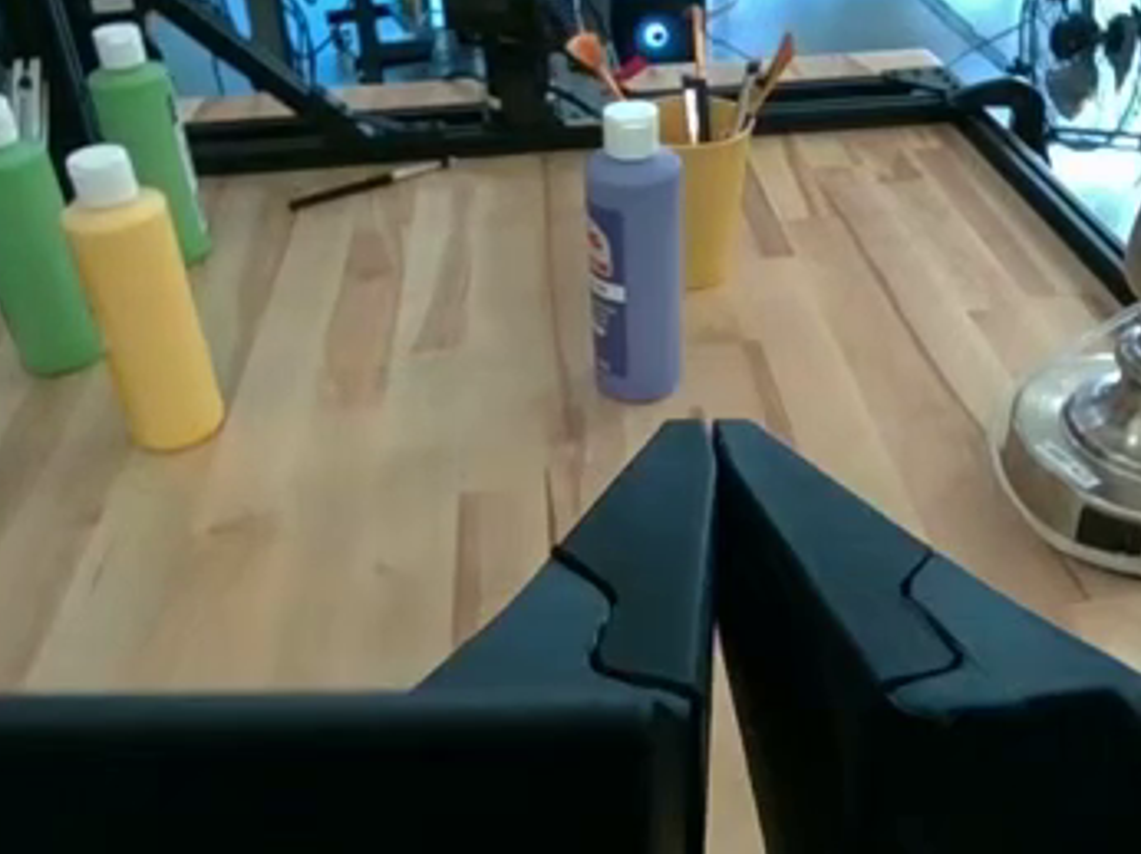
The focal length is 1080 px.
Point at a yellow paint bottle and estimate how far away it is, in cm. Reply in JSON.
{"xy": [117, 222], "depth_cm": 50.1}
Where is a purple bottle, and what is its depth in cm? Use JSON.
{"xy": [638, 169], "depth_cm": 52.8}
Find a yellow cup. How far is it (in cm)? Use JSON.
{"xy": [717, 163], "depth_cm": 64.2}
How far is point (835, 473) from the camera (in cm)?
53.9
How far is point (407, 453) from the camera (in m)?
0.563
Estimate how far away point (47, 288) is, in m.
0.606
